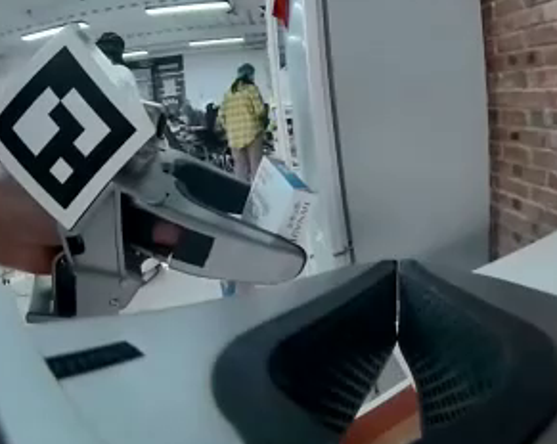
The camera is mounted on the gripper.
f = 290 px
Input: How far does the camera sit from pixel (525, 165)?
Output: 65.2 cm
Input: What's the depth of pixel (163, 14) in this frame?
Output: 390.4 cm
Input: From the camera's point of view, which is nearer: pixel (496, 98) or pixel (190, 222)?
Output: Pixel (190, 222)
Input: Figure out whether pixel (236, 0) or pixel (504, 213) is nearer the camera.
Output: Pixel (504, 213)
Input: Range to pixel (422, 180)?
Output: 74.1 cm
